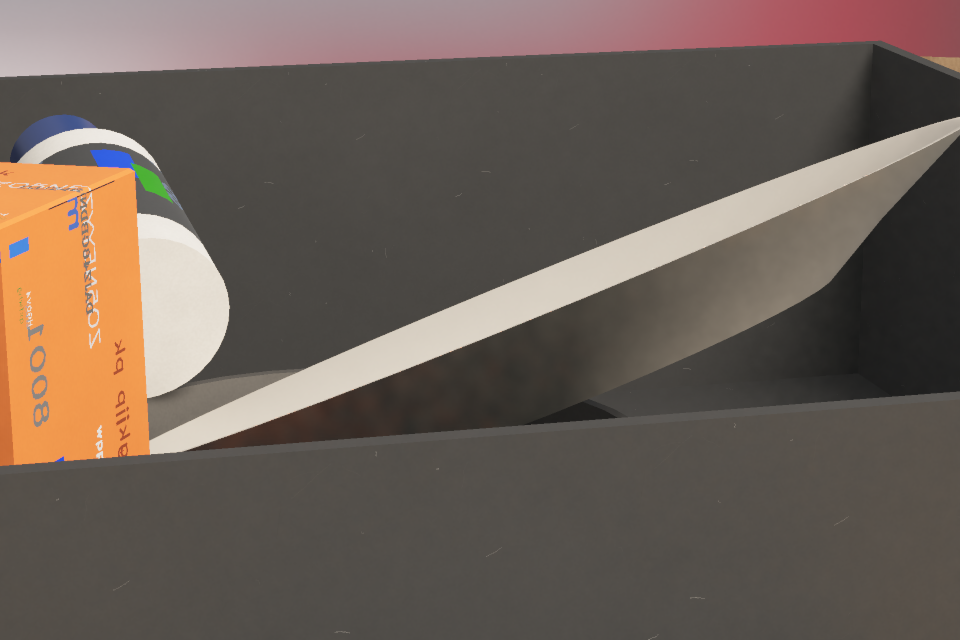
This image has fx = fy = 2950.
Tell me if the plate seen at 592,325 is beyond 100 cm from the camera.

no

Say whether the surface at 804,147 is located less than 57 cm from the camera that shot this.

no

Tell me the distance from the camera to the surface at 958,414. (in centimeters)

59.8

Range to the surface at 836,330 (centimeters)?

102.9

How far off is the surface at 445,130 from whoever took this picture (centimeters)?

96.9

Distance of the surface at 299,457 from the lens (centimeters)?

56.0

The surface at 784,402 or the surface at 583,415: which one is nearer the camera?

surface at 583,415

